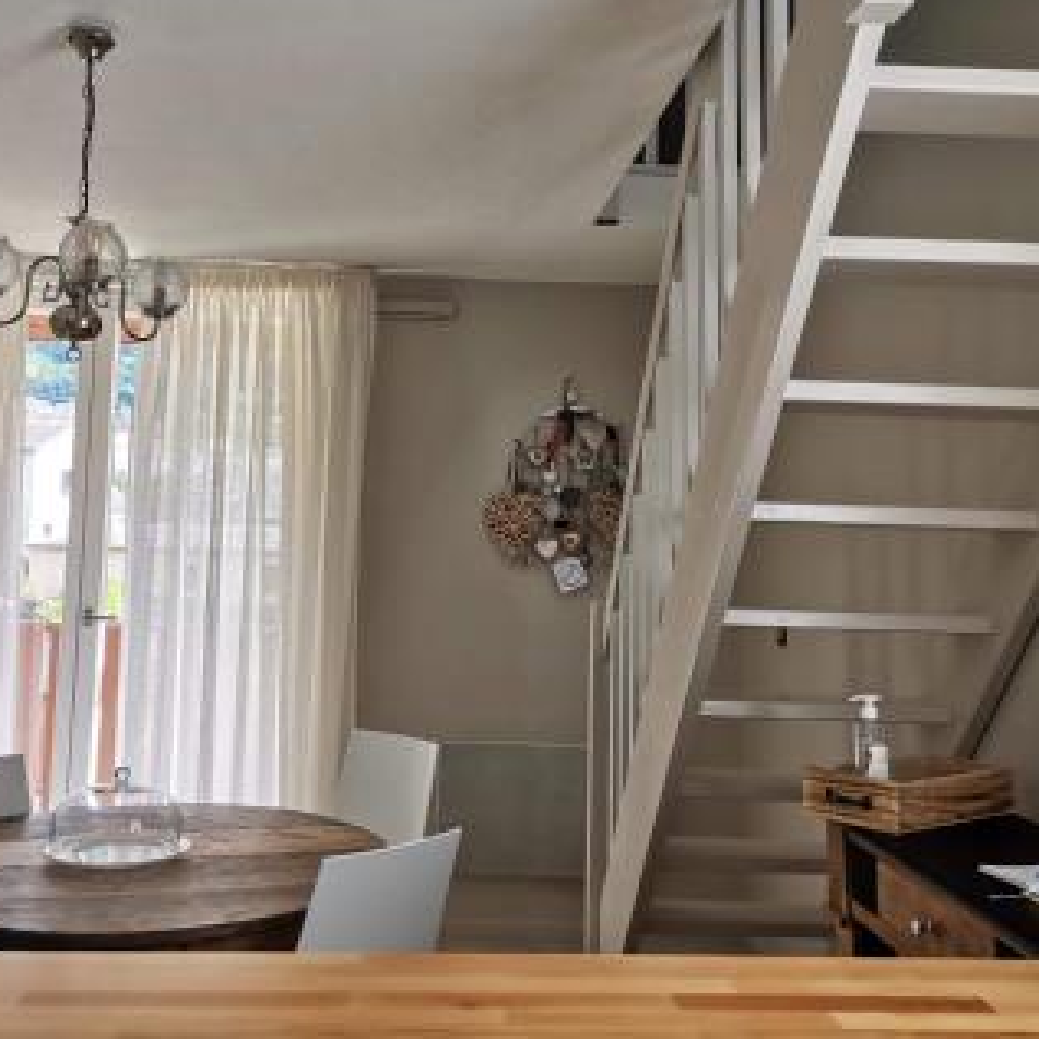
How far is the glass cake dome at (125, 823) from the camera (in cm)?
250.0
